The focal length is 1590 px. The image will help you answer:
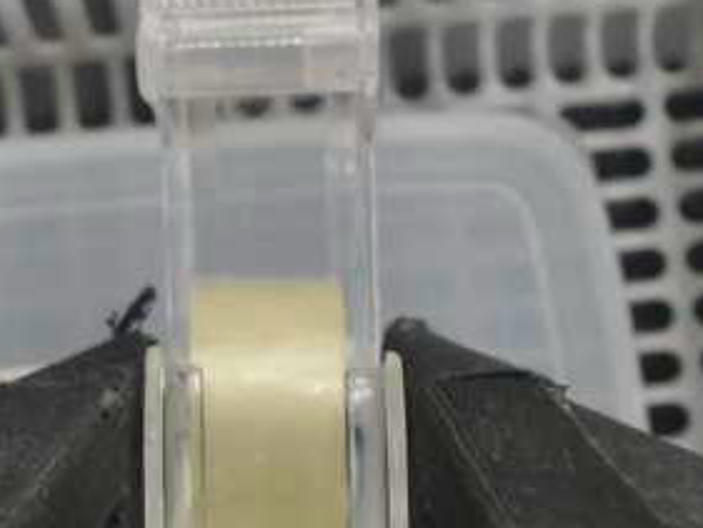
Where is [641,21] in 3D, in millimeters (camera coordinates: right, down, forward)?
(81, -68, 450)

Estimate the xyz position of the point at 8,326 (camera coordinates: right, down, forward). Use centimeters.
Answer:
(-7.6, 1.4, 35.1)

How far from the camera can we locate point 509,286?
0.360 metres

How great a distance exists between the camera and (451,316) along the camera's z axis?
35.8 centimetres

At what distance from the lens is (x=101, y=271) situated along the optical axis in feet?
1.166

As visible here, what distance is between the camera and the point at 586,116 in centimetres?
45.9

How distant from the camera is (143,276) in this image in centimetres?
35.6

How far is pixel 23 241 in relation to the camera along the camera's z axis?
1.167 ft

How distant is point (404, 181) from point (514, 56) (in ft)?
0.358

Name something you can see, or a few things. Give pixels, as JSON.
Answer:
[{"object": "tape dispenser", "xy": [263, 434]}]

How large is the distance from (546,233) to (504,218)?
1.0cm

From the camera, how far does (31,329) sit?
0.351 meters

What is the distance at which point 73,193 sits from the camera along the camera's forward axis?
0.359m
